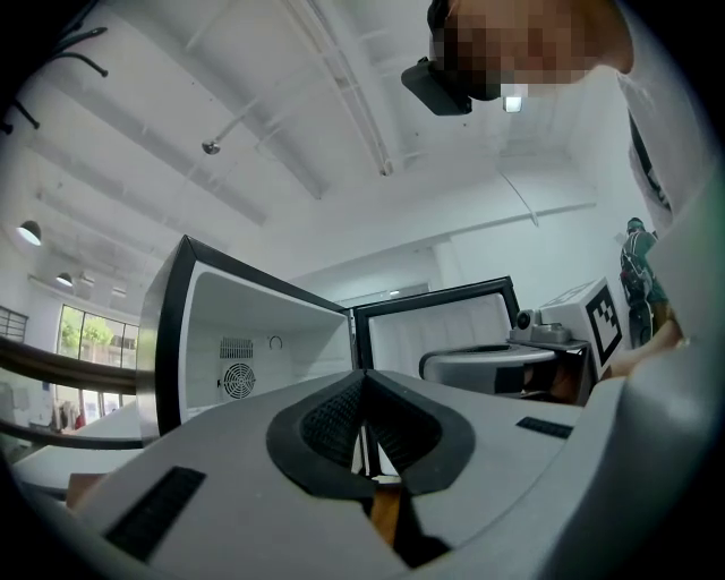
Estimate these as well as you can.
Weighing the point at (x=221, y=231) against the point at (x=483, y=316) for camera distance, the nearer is the point at (x=483, y=316).
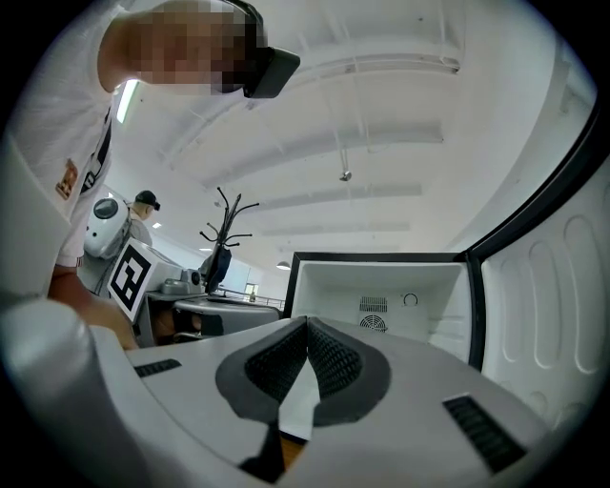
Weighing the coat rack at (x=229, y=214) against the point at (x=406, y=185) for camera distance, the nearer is the coat rack at (x=229, y=214).
